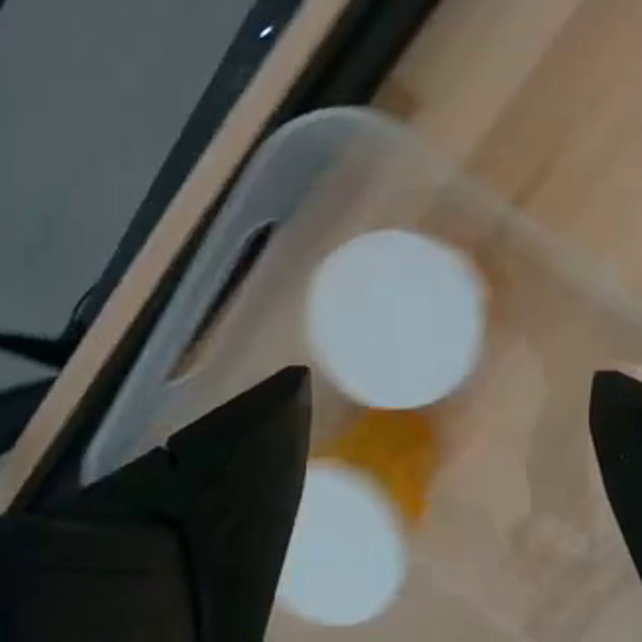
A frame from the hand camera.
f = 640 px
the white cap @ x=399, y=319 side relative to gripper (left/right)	left
